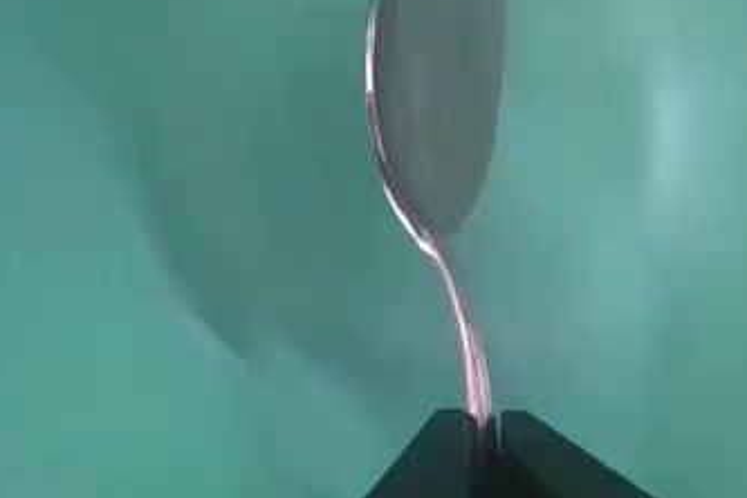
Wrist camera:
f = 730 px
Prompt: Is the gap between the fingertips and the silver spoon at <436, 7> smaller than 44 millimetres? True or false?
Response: false

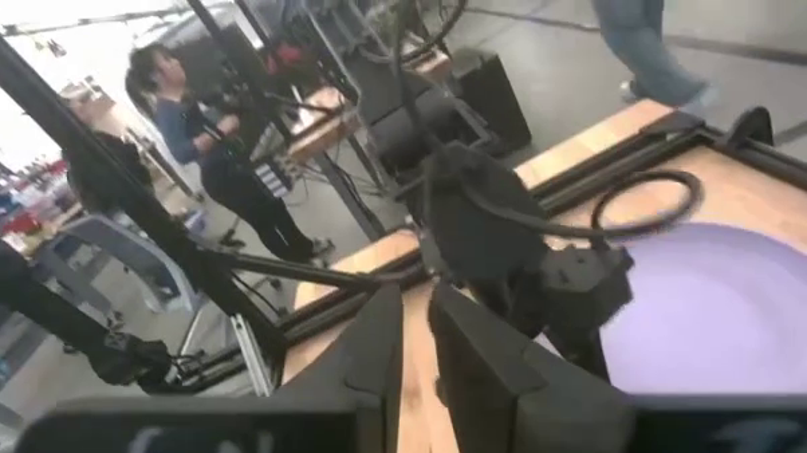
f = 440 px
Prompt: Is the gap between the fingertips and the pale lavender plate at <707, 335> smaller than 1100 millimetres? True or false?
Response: true

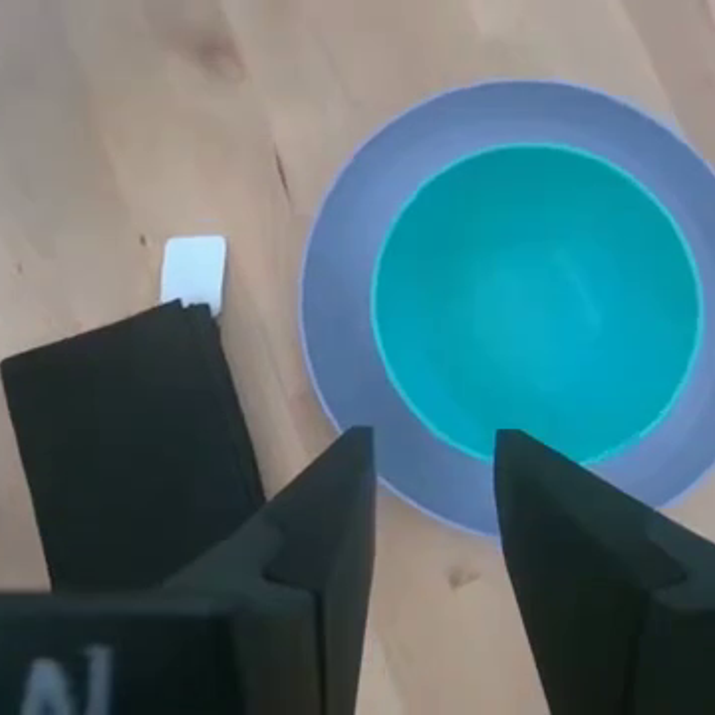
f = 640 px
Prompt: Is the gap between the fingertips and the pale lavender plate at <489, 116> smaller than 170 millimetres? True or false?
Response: false

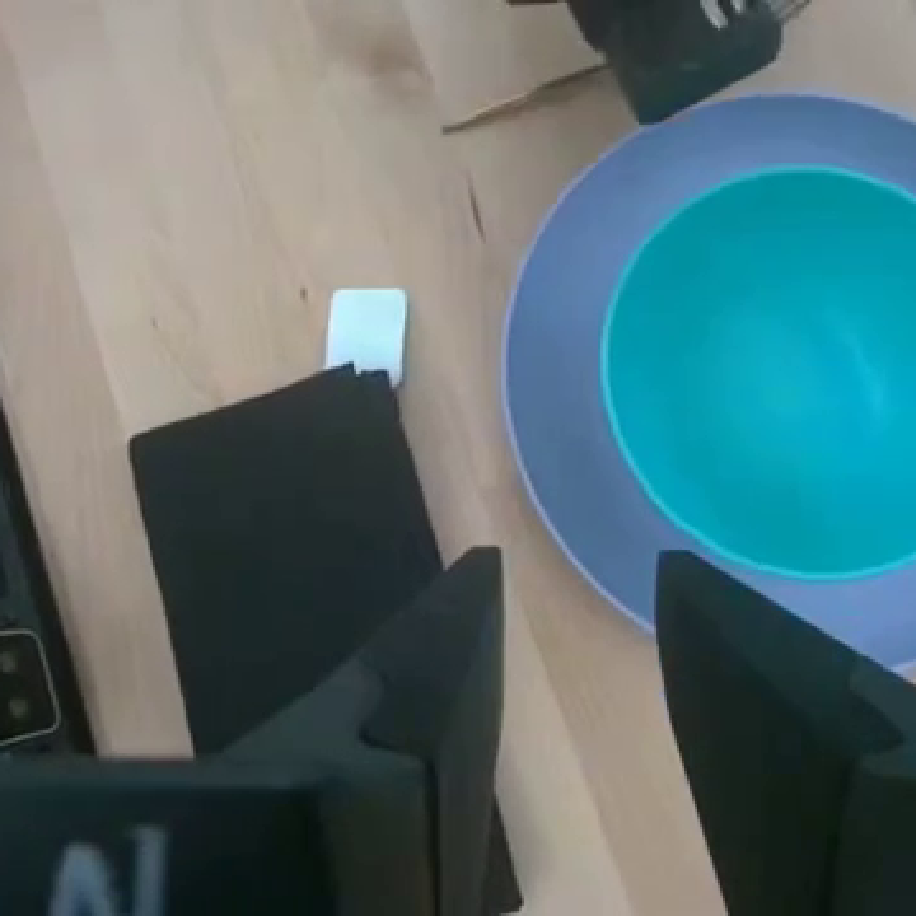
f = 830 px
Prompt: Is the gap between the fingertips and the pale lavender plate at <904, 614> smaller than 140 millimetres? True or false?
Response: false

